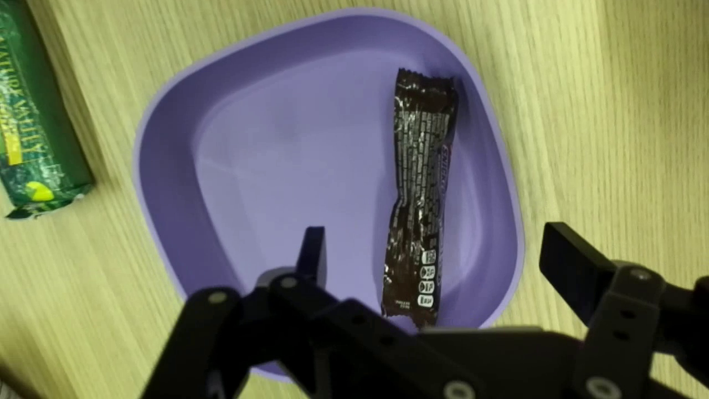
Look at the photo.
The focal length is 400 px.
(1) which one closer to camera, the spot at pixel (689, 239) or the spot at pixel (21, 259)? Reply in plain English.
Solution: The nearer one is the spot at pixel (689, 239).
(2) how far away is the purple dish @ (293, 160) from the camera in this shot
Use cm. Reply in plain English.
Solution: It's 22.7 cm away.
(3) Tell me how far it is between the purple dish @ (293, 160) and the spot at pixel (344, 193). Use cm. Reply in plain English.
Solution: Approximately 3.4 cm.
(4) What's the distance between the green Nature Valley packet @ (39, 116) and the spot at pixel (689, 239) in cm? Reply in plain English.
Solution: I get 35.8 cm.
(5) Estimate the distance between the camera and the green Nature Valley packet @ (39, 116). Use cm. Reply in plain English.
Solution: The depth is 21.3 cm.
(6) distance from camera to the spot at pixel (65, 63) in cm? Reply in plain English.
Solution: I'd say 22.5 cm.
(7) Depth estimate for the spot at pixel (561, 30), please. Use cm. Reply in plain English.
Solution: The depth is 20.3 cm.
(8) Kindly provide the distance between the spot at pixel (65, 63) and the spot at pixel (631, 32). Use cm. Reply in plain English.
Solution: Best guess: 29.9 cm.
